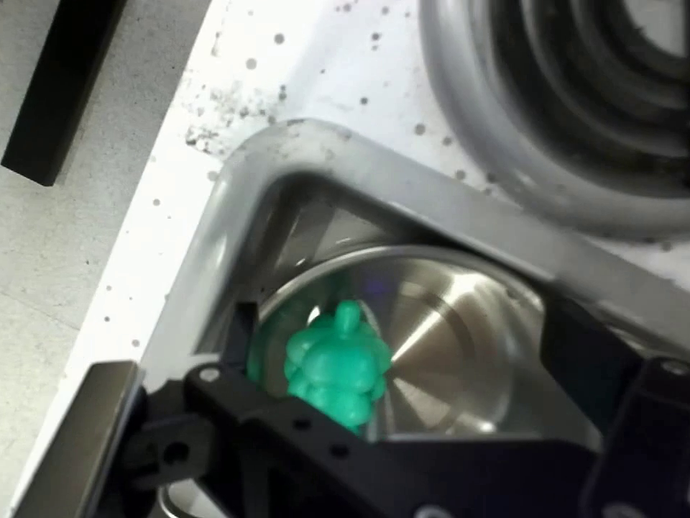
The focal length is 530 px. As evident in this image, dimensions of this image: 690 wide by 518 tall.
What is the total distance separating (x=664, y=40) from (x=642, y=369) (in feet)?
0.314

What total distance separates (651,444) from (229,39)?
0.151 meters

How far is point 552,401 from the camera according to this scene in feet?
0.597

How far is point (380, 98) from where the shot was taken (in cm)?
16.5

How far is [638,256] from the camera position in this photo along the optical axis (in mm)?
168

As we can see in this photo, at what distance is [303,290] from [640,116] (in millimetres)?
109

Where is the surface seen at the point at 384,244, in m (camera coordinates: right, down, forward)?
(0.013, -0.005, 0.174)

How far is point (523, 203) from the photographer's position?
0.524 ft

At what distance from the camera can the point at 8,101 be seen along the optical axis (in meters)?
0.847

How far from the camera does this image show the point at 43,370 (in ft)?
2.993

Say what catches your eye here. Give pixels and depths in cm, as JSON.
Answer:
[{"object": "metal pot", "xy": [449, 346], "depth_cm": 18.2}, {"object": "green toy", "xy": [338, 364], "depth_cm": 15.8}]

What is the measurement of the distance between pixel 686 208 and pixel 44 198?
0.933 metres

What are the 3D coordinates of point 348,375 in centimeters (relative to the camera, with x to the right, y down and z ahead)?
(0.1, 3.5, 15.8)

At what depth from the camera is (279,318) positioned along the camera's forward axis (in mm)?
174

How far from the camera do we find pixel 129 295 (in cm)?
17.9

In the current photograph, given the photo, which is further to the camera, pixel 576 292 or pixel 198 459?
pixel 576 292

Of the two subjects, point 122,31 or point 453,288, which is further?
point 122,31

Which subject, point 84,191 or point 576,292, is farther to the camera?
point 84,191
